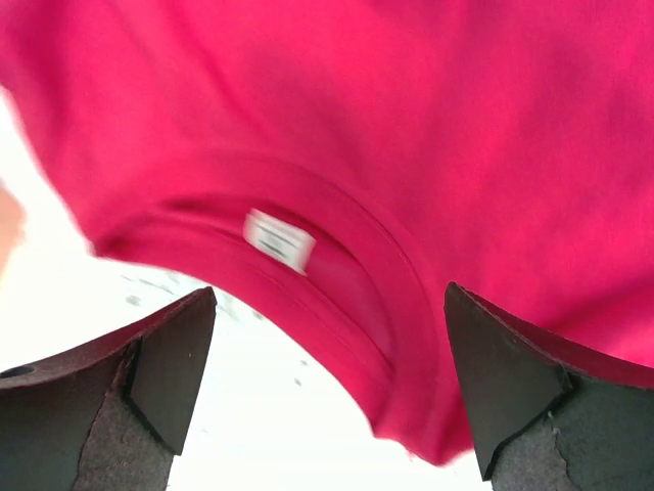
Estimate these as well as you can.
Q: What is the projected distance from the fingertips to the white label along the approach direction? (in centimeters)
A: 4.0
Q: how far the cloth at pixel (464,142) from gripper fingers
(in centimeters)
A: 8.0
Q: how much do we shift the wrist sideways to center the fingers on the white label
(in centimeters) Use signs: + is left.
A: 2.3
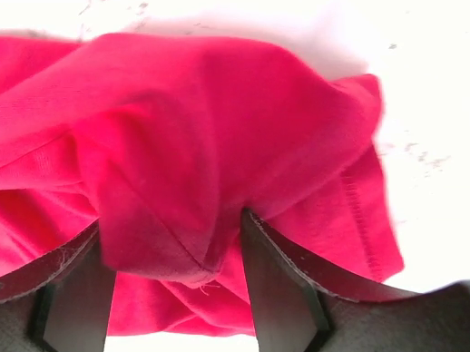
Q: What is the projected distance from the fingertips to the cloth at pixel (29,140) along the approach direction? (in centimeters)
A: 1.0
Q: how much do we shift the wrist sideways to center the fingers on the cloth
(in centimeters) Positive means left.
A: 5.4
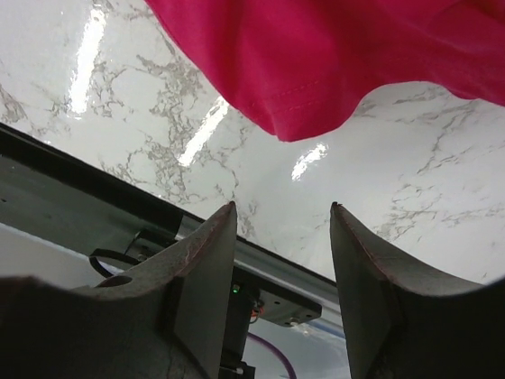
Q: What is the projected distance from the fingertips to the cloth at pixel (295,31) along the approach direction? (in centimeters)
A: 4.2
Q: how much do we shift the wrist sideways to center the fingers on the cloth
(in centimeters) Count left as positive.
A: -0.5
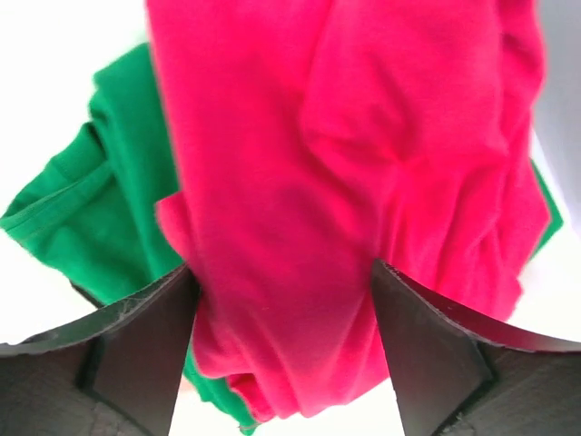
Q: What is the projected distance from the fingertips to the cloth at pixel (348,133) along the approach direction? (in centimeters)
A: 2.8
Q: how much do we shift the wrist sideways to center the fingers on the cloth at pixel (348,133)
(in centimeters) Use signs: + is left.
A: -2.4
